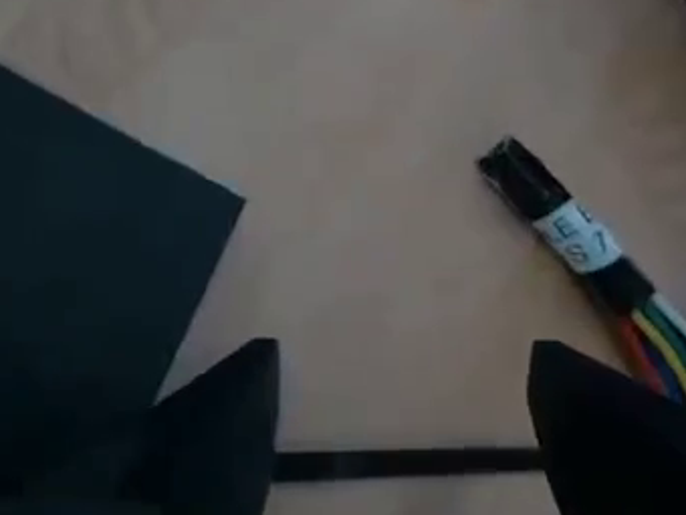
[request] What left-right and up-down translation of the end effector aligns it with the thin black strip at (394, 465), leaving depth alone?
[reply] 1 millimetre to the left, 17 millimetres down
